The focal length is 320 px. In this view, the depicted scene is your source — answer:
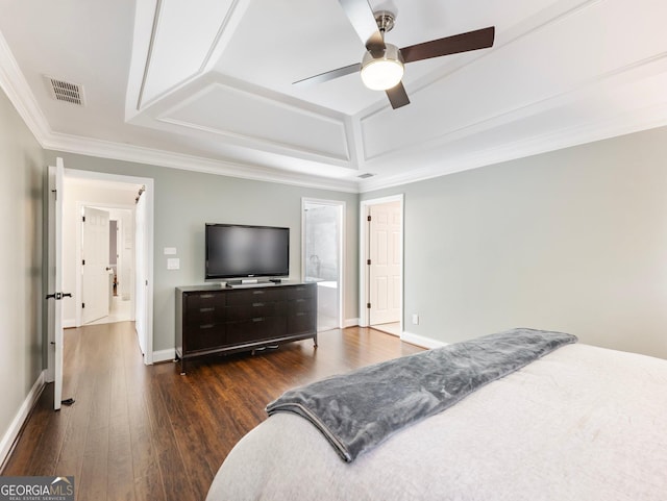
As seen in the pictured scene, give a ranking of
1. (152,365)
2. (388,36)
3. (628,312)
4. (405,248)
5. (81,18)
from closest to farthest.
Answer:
1. (81,18)
2. (388,36)
3. (628,312)
4. (152,365)
5. (405,248)

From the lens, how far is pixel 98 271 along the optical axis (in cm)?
569

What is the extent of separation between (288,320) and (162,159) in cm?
241

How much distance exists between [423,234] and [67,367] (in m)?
4.44

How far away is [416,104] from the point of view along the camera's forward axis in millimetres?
2857

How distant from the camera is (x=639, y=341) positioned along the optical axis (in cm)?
257

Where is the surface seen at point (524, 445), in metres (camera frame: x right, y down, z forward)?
(0.55, 0.56, 0.92)

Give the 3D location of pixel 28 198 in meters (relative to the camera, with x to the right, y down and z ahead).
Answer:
(-2.46, -0.42, 2.57)

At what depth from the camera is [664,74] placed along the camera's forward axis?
2064 mm

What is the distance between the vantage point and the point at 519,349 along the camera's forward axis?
171 cm

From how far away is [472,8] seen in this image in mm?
1848

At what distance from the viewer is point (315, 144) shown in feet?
11.9

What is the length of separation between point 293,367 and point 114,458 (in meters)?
1.81

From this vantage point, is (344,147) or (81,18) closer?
(81,18)

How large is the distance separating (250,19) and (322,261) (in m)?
5.14

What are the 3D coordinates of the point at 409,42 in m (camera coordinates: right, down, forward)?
(0.51, -1.39, 2.12)

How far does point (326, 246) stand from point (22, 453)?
517cm

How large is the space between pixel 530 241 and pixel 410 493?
3125 millimetres

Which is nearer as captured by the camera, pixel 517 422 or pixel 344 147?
pixel 517 422

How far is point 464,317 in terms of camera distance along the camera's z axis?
380 centimetres

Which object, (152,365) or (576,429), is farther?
(152,365)

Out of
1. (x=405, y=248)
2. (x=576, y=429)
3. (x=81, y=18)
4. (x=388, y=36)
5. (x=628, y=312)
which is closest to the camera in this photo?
(x=576, y=429)

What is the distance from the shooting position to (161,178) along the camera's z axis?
3.66 m
